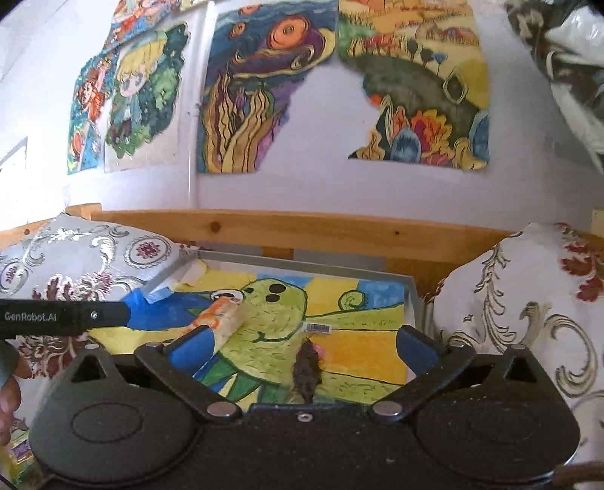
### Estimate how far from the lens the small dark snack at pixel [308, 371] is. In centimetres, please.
around 25.4 centimetres

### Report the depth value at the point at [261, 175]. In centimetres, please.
around 48.0 centimetres

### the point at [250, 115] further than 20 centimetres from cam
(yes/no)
yes

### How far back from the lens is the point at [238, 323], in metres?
around 0.318 metres

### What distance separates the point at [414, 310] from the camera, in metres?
around 0.317 metres

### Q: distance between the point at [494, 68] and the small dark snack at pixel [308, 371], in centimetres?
around 55.4 centimetres

